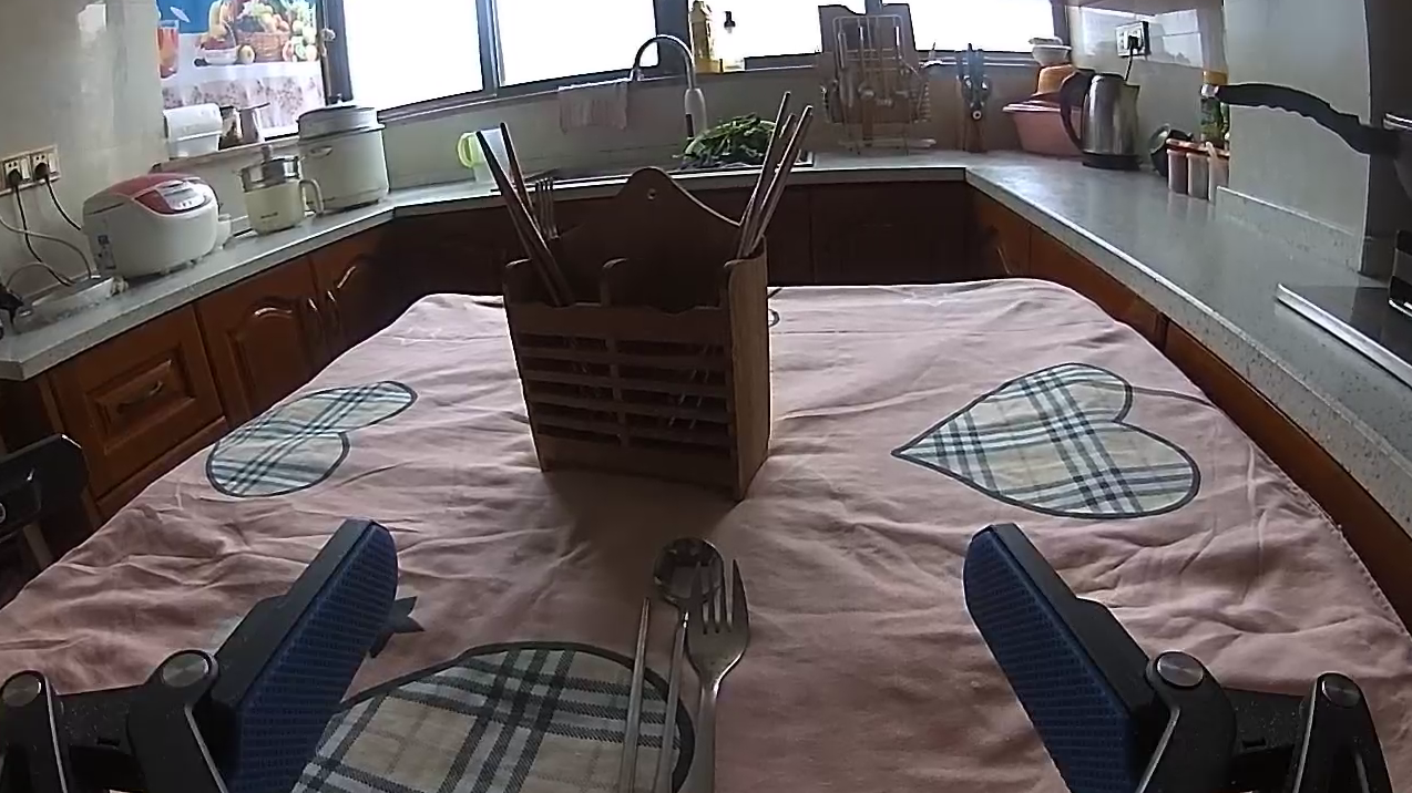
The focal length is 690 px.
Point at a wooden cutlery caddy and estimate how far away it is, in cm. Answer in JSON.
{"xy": [652, 373], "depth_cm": 39.1}
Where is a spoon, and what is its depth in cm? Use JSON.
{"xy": [689, 559], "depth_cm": 31.8}
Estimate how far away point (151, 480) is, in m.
0.93
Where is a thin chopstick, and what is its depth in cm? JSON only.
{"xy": [634, 699], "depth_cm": 24.9}
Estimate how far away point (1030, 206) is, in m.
0.94
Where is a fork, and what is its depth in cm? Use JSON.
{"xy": [719, 634], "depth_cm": 28.4}
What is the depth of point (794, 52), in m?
2.08
